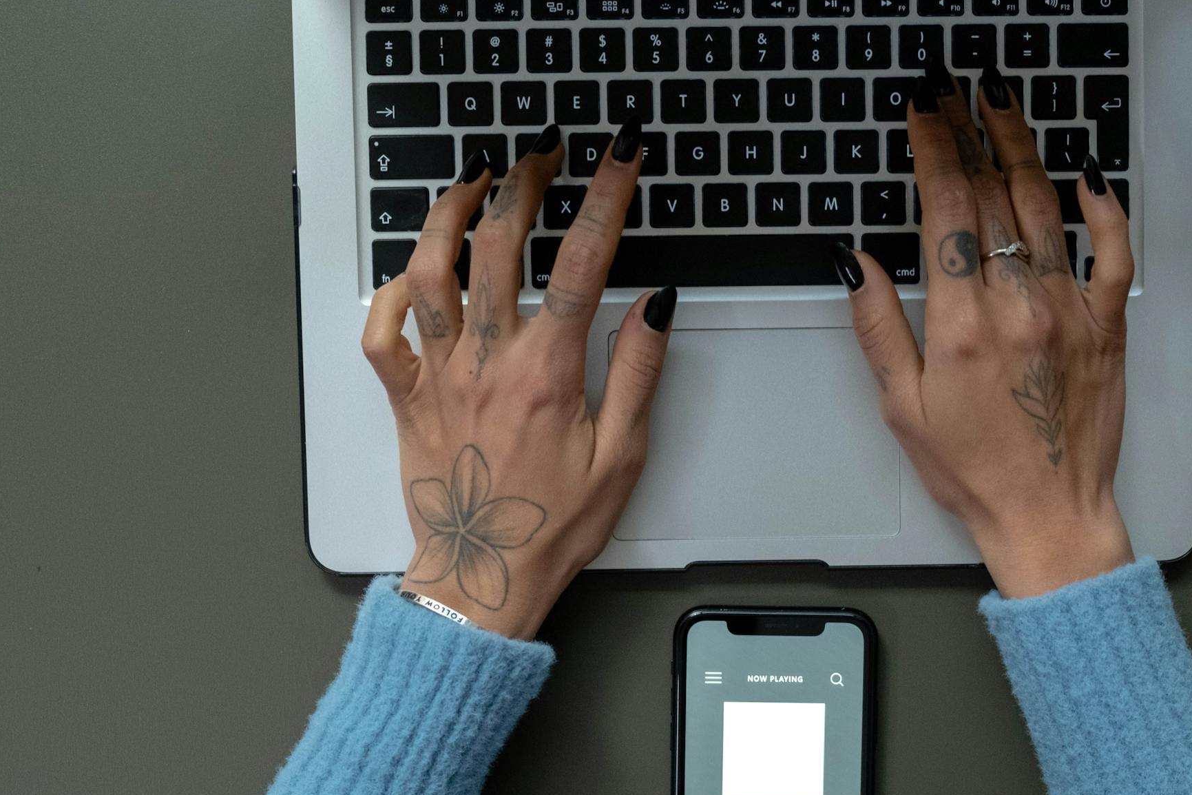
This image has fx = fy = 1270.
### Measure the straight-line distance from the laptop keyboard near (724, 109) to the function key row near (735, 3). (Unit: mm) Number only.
39

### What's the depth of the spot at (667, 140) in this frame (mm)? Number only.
444

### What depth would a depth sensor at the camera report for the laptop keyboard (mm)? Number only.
444

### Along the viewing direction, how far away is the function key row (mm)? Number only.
447

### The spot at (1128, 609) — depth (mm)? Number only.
425

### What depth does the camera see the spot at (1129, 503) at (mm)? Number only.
455

